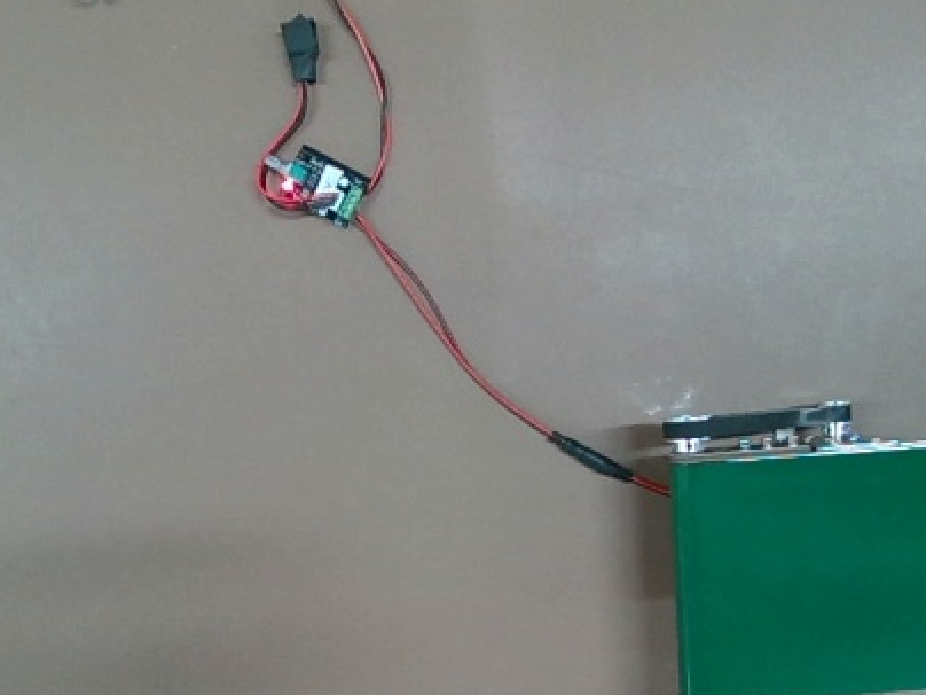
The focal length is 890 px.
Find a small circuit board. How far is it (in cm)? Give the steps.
Location: (333, 186)
Opposite edges: (287, 168), (359, 204)
Size in pixels = √((359 - 287)² + (204 - 168)²) = 80 px
Real size ≈ 5.0 cm
Distance from the camera = focal length × real size / size in pixels = 890 × 5.0 / 80 = 55.6 cm
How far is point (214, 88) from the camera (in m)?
0.56
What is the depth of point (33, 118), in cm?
56.4
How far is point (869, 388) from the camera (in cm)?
57.9
